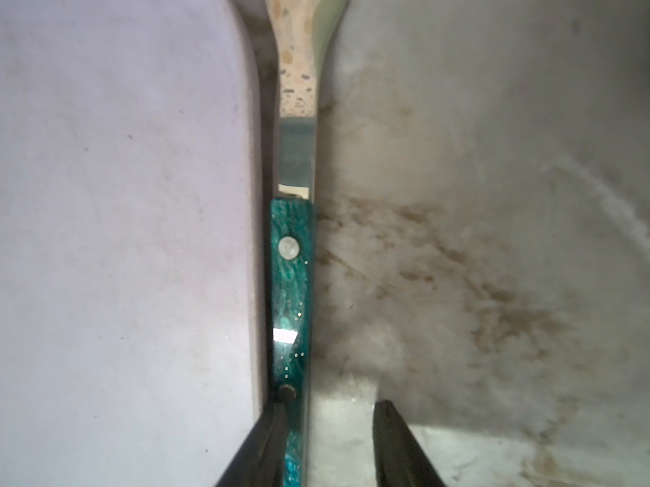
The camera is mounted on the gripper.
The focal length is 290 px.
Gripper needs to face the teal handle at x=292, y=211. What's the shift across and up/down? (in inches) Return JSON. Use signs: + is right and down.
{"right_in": -0.4, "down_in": -2.5}
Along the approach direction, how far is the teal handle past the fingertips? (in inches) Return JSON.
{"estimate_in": 0.5}
